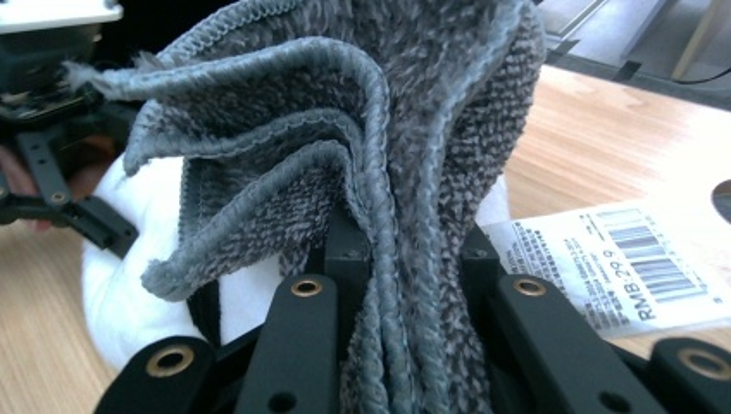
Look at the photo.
Seen from the camera, the white barcode tag at (621, 259) lies at a depth of 22 cm.
The distance separating the bunched grey towel at (362, 156) and the spot at (114, 232) is roughly 15 cm.
In the depth comparison of the bunched grey towel at (362, 156) and the spot at (574, 192), the closer one is the bunched grey towel at (362, 156).
The camera sees the spot at (78, 130) at a depth of 22 cm.
The depth offset of the spot at (114, 232) relative to the spot at (233, 112) is 8 cm.
The z-distance from the camera to the spot at (324, 49) is 9 cm.
The spot at (280, 119) is at a depth of 10 cm.
